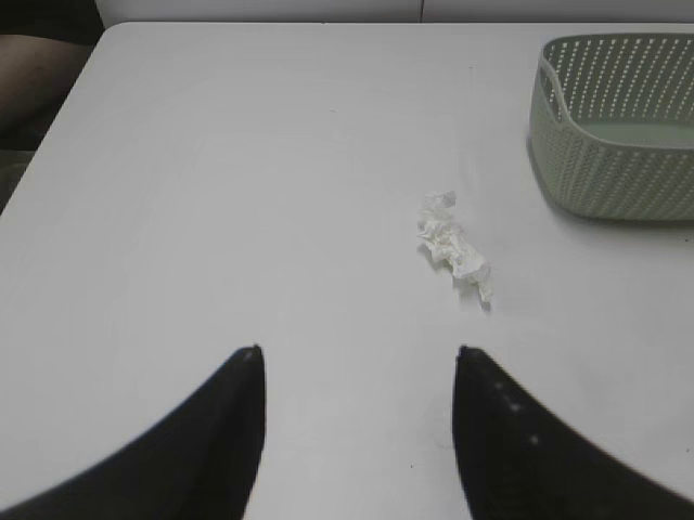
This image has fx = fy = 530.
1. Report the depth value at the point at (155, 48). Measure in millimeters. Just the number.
598
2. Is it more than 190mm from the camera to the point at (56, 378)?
Yes
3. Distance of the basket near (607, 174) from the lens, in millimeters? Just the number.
362
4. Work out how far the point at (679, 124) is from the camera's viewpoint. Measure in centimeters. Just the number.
47.8
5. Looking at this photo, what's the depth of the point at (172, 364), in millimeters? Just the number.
351
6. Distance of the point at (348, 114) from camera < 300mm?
No
